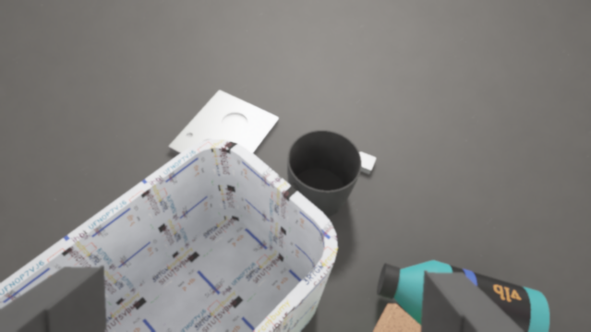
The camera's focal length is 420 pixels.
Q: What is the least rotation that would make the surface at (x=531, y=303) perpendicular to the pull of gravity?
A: About 13 deg
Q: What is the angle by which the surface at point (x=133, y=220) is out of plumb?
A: About 0 deg
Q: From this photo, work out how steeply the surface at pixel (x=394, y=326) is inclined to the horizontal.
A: About 24 deg
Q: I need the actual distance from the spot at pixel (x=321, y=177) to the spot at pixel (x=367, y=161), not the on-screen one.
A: About 6 centimeters
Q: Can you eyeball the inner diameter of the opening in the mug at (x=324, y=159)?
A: About 7 centimeters
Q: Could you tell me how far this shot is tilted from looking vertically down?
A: About 33 deg
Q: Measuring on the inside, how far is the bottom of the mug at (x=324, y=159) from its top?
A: About 6 centimeters
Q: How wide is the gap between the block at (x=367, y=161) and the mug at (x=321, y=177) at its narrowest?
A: About 2 centimeters
